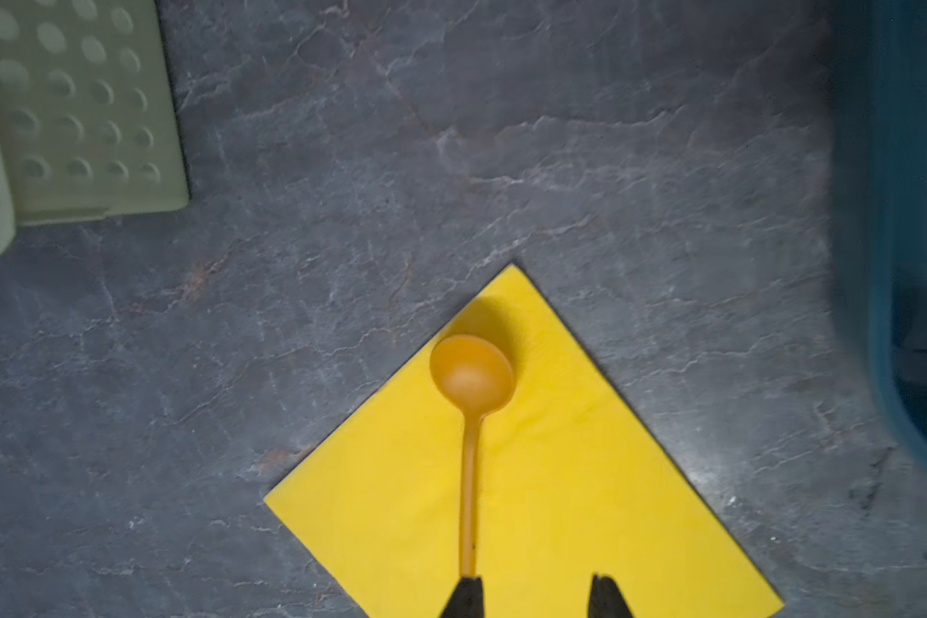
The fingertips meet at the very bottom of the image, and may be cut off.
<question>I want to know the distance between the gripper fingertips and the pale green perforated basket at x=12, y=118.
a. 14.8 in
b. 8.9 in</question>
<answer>b.</answer>
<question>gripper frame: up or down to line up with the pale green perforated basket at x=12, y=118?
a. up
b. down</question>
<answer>a.</answer>
